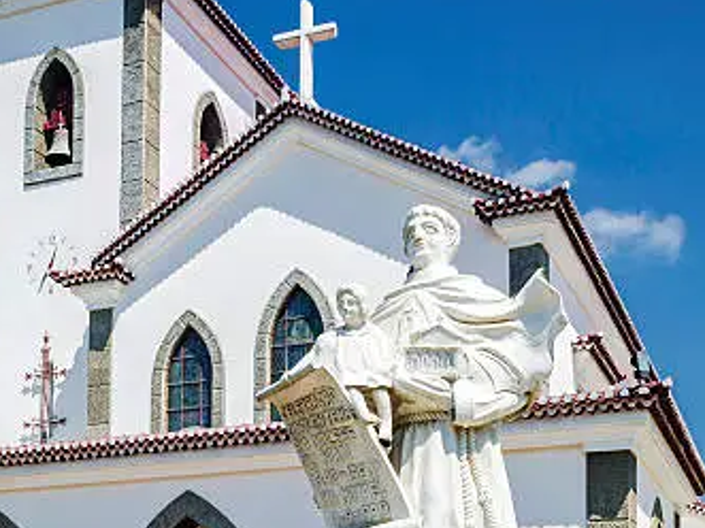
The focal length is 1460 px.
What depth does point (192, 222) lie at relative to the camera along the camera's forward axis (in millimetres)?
21537

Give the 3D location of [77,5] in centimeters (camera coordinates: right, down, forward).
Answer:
(-478, -450, 2537)

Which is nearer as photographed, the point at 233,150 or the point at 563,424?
the point at 563,424

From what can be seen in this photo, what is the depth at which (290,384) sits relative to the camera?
300 inches

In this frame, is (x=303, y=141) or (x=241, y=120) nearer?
(x=303, y=141)

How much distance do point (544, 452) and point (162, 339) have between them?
23.0ft

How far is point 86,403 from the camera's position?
22.2 meters

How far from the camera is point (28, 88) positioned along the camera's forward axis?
25243 millimetres

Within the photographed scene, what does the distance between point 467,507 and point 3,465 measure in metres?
12.8

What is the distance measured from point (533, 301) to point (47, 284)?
17.1 meters

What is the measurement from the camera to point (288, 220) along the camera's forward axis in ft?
69.0

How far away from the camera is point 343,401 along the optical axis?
24.7 feet

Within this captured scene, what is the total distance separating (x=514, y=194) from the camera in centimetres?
1953

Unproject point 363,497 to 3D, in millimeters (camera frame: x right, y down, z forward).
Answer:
(57, 1223, 7642)

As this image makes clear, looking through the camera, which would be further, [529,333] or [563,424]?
[563,424]

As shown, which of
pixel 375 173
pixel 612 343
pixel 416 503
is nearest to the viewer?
pixel 416 503

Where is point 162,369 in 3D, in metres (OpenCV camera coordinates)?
(-2.79, 1.55, 21.37)

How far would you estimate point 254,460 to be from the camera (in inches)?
704

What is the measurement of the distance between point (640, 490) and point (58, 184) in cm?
1190

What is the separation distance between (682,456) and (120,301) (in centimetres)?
844

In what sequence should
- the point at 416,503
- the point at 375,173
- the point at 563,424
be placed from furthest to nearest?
1. the point at 375,173
2. the point at 563,424
3. the point at 416,503

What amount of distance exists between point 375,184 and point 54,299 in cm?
627

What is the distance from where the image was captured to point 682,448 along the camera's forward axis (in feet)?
60.9
